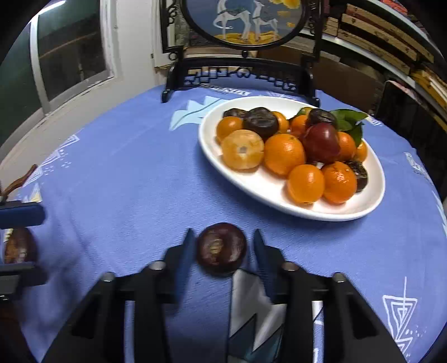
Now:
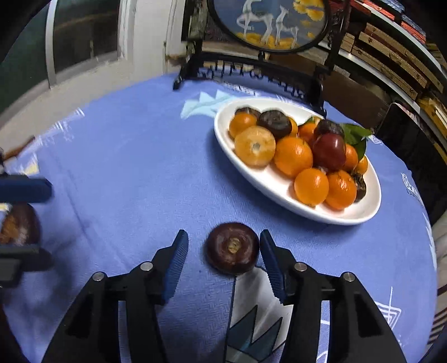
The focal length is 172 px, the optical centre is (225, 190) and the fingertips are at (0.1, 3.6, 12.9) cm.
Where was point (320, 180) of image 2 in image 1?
[313, 176]
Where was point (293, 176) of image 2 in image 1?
[285, 174]
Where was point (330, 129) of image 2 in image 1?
[321, 118]
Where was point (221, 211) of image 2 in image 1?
[214, 219]
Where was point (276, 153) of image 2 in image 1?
[265, 154]
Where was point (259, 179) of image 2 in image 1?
[246, 185]
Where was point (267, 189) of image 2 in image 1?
[256, 194]
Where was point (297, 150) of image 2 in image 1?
[286, 147]
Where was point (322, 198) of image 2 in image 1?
[318, 194]
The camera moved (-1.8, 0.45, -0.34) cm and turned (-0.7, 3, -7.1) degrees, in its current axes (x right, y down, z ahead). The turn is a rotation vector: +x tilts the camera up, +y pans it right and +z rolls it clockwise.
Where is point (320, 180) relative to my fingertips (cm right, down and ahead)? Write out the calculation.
Same point in image 1: (313, 176)
Lens distortion: too large to triangulate
Depth by eye: about 14.5 cm
Right of the camera: about 9.0 cm
Down from the camera: about -0.9 cm
From the fingertips = (right, down, depth) - fingertips = (9.0, -0.9, 14.5) - (0.1, 3.6, 12.9) = (8.9, -4.5, 1.6) cm
Between the fingers? no
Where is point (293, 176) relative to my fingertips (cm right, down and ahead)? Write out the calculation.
Same point in image 1: (285, 174)
Lens distortion: too large to triangulate
Depth by eye: about 17.3 cm
Right of the camera: about 7.3 cm
Down from the camera: about -1.5 cm
From the fingertips = (right, down, depth) - fingertips = (7.3, -1.5, 17.3) - (0.1, 3.6, 12.9) = (7.2, -5.1, 4.4) cm
Between the fingers? no
